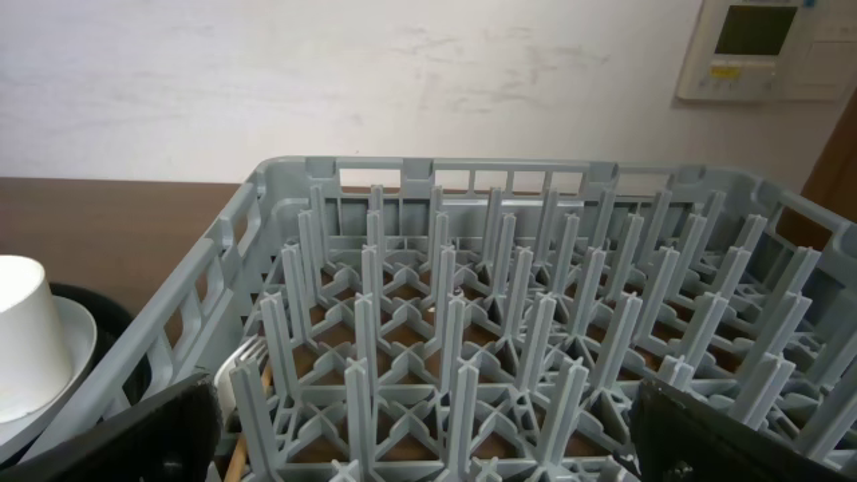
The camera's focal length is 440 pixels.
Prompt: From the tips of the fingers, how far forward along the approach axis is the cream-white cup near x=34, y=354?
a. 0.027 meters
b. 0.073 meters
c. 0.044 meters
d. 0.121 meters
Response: d. 0.121 meters

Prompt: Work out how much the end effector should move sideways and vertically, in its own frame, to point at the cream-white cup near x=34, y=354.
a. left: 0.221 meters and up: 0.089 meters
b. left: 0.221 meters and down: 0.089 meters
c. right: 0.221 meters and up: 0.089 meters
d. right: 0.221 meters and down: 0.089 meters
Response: b. left: 0.221 meters and down: 0.089 meters

